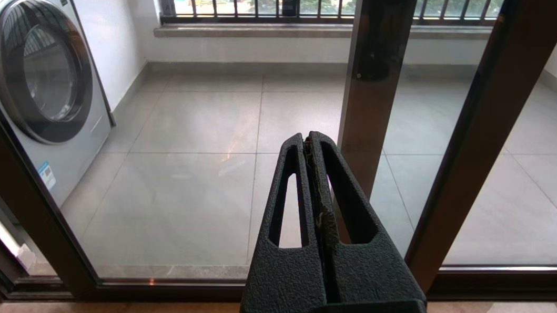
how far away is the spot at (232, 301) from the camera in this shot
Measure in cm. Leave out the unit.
103.0
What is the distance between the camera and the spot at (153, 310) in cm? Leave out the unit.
101.0
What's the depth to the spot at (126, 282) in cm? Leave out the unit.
102.8
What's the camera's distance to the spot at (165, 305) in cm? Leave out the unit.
101.8
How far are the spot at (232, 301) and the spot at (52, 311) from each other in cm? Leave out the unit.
53.2
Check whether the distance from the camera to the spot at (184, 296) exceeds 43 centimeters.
yes
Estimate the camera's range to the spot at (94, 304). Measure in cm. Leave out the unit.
101.9
